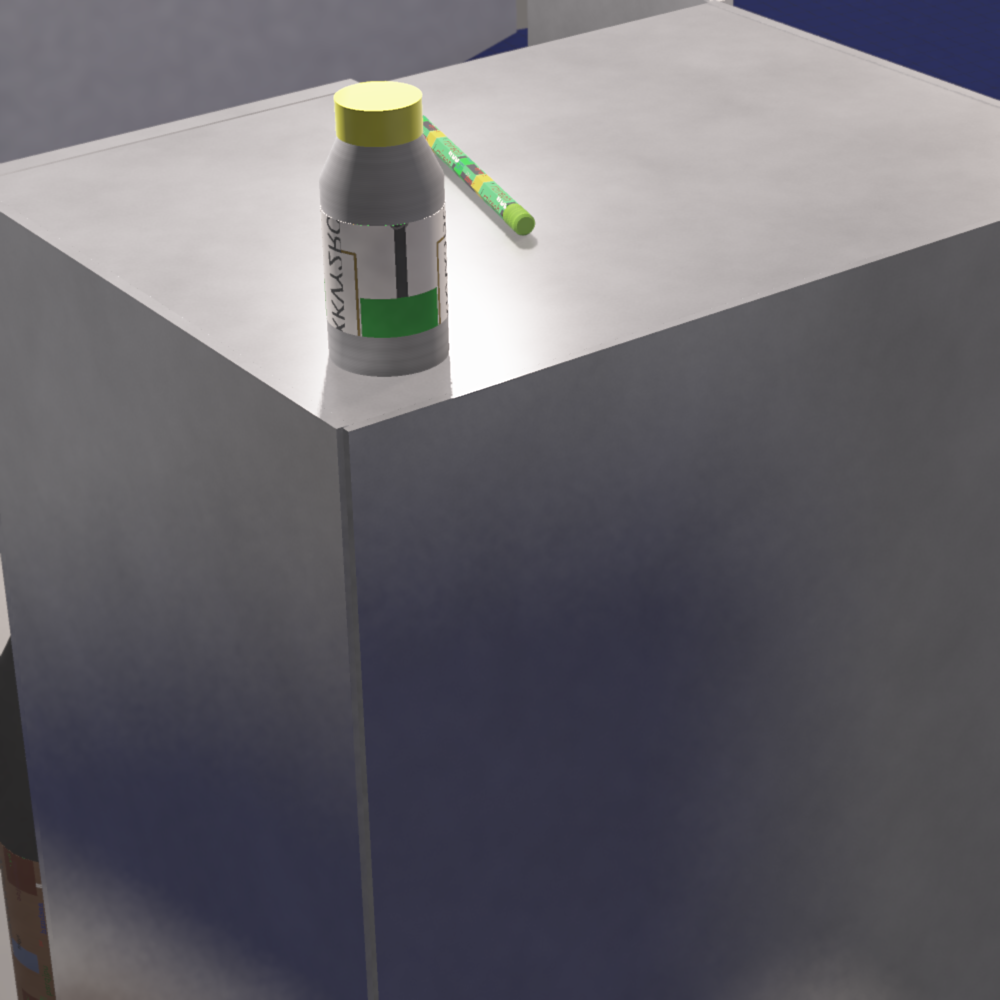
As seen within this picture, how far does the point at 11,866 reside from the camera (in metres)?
1.405

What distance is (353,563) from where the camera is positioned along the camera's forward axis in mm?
901

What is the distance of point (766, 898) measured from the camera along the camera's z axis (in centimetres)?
110.6

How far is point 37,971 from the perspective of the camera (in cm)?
143.0

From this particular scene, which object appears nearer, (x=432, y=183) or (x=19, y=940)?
(x=432, y=183)

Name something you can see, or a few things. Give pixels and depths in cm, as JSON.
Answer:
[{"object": "pencil", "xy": [478, 180], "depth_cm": 106.1}]

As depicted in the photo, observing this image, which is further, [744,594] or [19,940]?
[19,940]

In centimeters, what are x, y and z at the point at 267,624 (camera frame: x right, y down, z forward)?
(-8.6, 4.6, 96.7)

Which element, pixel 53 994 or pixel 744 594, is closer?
pixel 744 594

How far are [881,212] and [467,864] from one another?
307 millimetres

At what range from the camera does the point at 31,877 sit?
139.8 centimetres

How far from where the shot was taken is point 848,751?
1.102m

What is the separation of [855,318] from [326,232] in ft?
0.732

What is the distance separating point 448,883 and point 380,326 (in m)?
0.222

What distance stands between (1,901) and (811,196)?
0.806 metres

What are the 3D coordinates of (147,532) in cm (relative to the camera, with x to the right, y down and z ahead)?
(-14.0, 1.3, 103.4)

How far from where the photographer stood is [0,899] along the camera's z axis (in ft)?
5.333

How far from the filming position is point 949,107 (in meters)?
1.152
